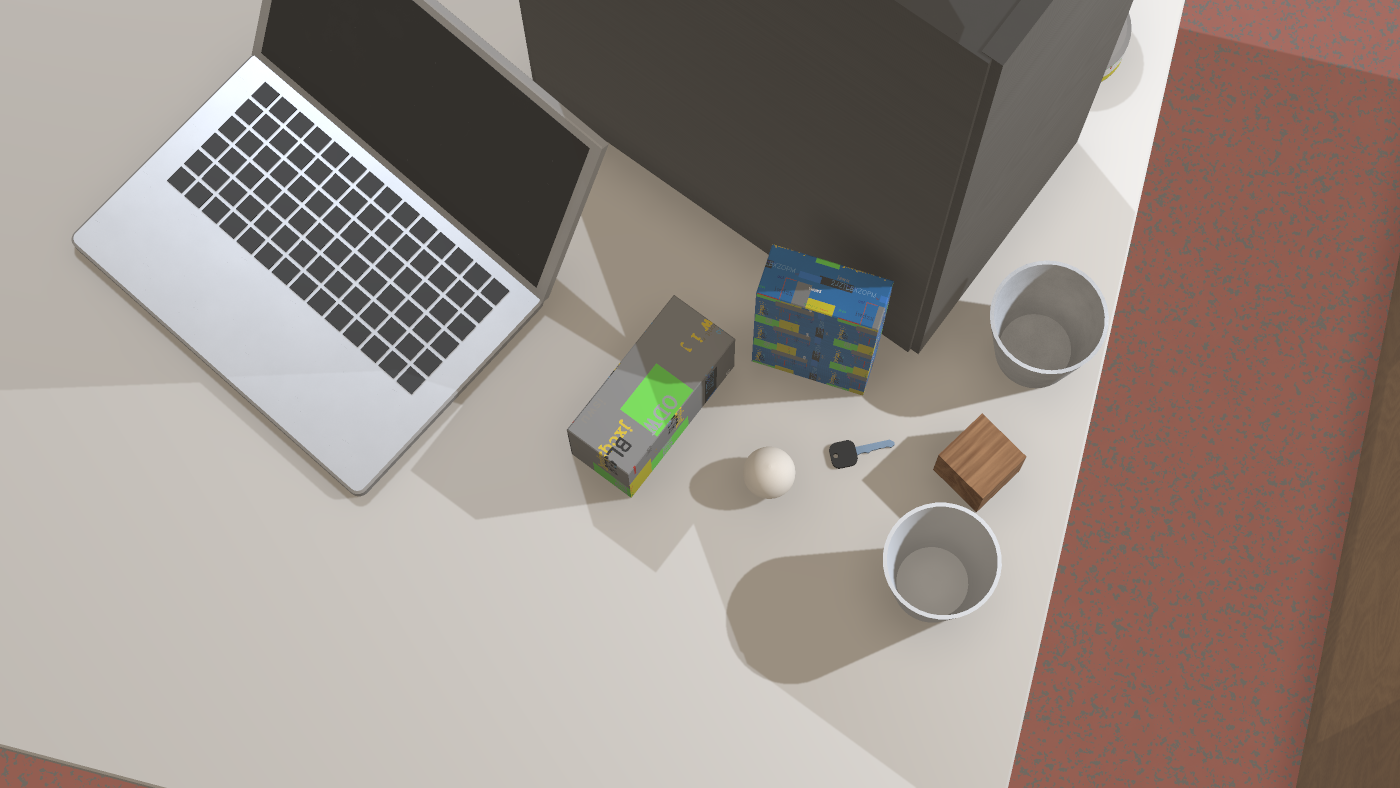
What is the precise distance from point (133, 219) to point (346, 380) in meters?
0.22

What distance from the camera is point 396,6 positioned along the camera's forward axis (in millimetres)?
1829

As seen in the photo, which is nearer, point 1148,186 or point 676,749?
point 676,749

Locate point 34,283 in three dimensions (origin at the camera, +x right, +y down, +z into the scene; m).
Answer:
(-0.520, -0.086, 1.944)

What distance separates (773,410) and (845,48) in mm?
477

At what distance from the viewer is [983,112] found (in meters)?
1.45

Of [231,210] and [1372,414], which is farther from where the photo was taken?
[1372,414]

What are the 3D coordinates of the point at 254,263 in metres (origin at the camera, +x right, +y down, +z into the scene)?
(-0.346, -0.101, 1.935)

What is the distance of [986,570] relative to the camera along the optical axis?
5.989ft

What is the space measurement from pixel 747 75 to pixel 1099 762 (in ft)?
3.48

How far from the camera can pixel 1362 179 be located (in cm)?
261.9

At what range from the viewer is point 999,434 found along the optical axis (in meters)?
1.86

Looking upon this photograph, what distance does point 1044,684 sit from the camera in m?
2.48

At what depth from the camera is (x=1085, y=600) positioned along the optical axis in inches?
98.47

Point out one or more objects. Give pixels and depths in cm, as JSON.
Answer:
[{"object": "laptop", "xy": [353, 222], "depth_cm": 194.3}, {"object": "cup", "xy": [941, 562], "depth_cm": 188.0}]

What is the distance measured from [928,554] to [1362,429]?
840 mm

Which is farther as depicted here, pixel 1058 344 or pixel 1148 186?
pixel 1148 186

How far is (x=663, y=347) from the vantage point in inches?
72.84
